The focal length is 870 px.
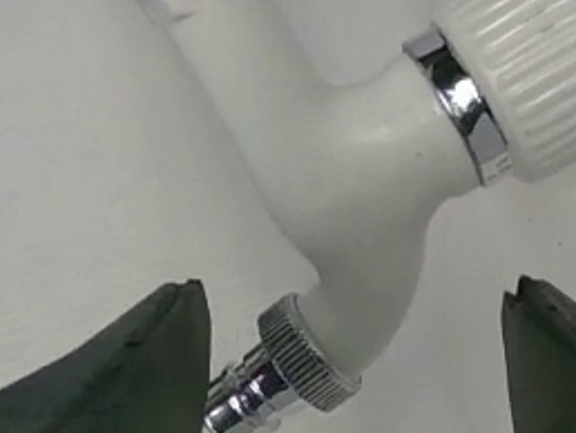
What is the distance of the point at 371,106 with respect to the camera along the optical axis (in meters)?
0.146

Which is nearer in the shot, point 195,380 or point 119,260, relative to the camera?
point 195,380

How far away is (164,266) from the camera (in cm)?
37.5

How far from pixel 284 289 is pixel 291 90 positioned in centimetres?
22.8

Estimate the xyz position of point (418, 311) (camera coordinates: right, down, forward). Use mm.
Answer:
(54, 39, 356)

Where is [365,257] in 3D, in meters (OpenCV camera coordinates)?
(0.014, 0.007, 0.158)

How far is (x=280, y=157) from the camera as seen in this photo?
0.146 m

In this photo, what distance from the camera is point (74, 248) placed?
0.382 m

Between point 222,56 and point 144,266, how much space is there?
0.249 metres

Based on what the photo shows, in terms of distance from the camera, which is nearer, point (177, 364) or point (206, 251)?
point (177, 364)

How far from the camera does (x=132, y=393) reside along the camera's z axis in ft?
0.338

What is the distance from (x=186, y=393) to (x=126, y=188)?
0.264 m

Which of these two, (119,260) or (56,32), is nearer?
(119,260)

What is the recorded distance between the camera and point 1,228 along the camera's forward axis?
0.389 meters

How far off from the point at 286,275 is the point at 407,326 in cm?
5.5

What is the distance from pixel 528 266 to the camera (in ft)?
1.171

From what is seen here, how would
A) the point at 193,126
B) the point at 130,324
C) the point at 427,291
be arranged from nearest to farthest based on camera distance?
the point at 130,324 → the point at 427,291 → the point at 193,126

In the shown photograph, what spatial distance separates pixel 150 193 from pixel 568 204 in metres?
0.181

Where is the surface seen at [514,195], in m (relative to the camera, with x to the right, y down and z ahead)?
(0.098, -0.009, 0.369)

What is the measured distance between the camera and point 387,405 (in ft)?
1.130

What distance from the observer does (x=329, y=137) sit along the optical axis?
0.476 ft

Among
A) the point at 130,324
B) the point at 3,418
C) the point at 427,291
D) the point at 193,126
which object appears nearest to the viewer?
the point at 3,418
